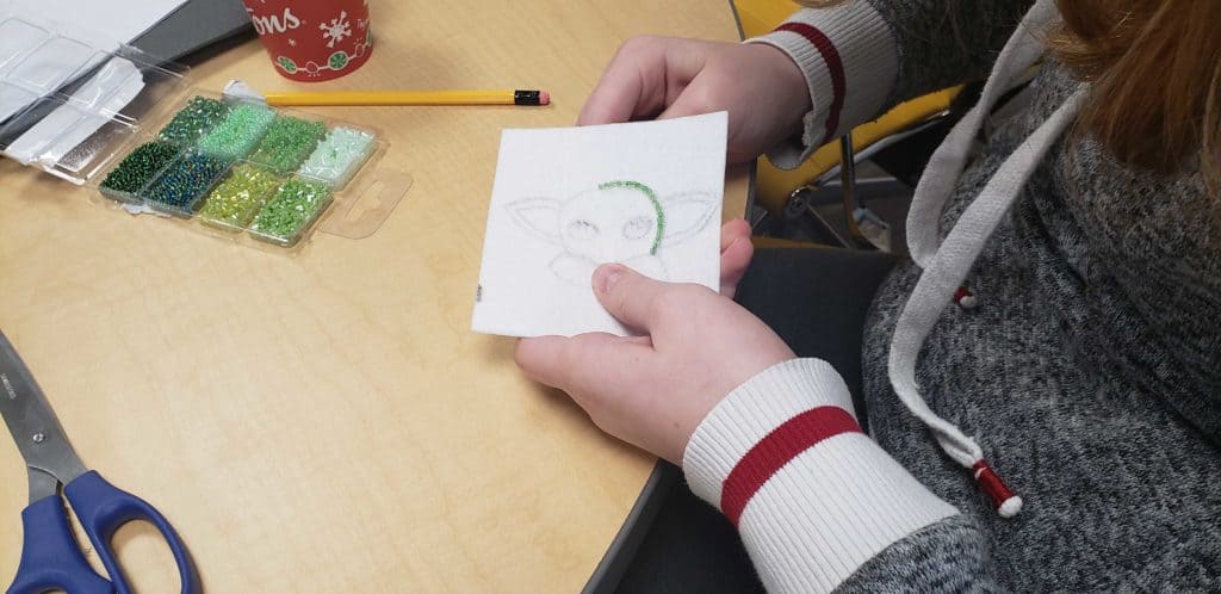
the yellow pencil at (410,99) est. width: 0.6 centimetres
the yellow pencil at (410,99) depth estimate: 49.6 centimetres
max dimension of the bead storage box at (242,167): 12.6 centimetres
range to the bead storage box at (242,167): 47.1 centimetres
